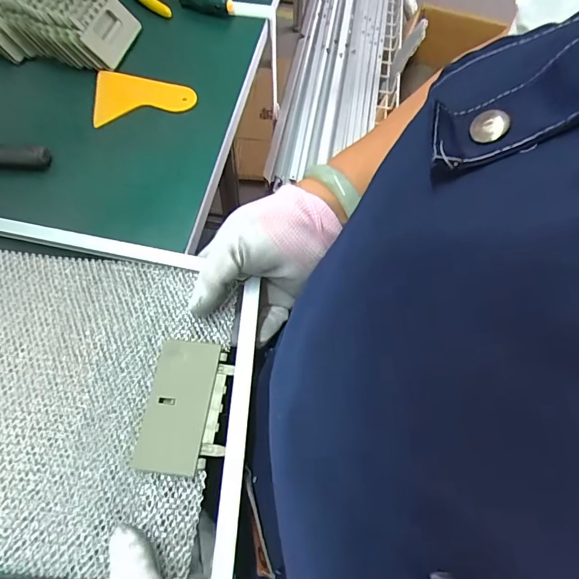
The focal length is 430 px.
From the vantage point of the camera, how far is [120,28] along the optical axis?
482 mm

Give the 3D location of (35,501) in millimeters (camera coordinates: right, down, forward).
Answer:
(-153, 128, 259)

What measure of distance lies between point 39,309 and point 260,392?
174mm

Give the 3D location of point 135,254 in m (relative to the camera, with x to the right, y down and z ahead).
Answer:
(-0.118, -0.027, 0.329)

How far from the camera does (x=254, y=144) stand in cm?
145.3

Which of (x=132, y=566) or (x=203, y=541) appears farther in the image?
(x=203, y=541)

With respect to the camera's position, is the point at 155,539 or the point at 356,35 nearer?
the point at 155,539

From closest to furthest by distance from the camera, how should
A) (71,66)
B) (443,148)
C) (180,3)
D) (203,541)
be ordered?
(443,148) → (203,541) → (71,66) → (180,3)

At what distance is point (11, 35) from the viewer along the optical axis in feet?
1.455

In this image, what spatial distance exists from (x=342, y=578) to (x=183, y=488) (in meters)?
0.148

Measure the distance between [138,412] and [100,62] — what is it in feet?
1.223

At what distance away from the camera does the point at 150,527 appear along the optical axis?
25.1 cm

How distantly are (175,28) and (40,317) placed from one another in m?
0.393

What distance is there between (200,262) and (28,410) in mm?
152

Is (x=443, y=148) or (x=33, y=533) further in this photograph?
(x=33, y=533)

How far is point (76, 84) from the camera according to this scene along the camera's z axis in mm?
446

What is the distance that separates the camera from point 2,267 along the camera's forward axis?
328 mm

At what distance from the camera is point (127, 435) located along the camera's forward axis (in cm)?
27.8

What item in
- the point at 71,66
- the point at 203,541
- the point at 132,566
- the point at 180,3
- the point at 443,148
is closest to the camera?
the point at 443,148

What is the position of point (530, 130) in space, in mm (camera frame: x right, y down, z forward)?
(86, -57, 153)

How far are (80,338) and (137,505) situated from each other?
0.122m

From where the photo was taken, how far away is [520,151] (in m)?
0.154

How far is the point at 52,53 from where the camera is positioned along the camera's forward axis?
0.455 m
